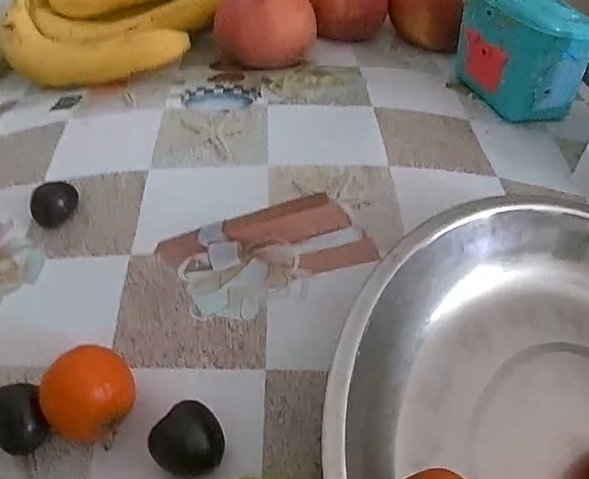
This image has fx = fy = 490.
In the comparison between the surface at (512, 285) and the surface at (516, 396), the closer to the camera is the surface at (516, 396).
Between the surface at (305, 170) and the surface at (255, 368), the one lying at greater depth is the surface at (305, 170).
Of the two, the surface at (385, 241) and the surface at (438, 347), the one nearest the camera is the surface at (438, 347).
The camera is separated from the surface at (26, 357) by 7 in.
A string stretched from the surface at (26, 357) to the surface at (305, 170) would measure 7 in.
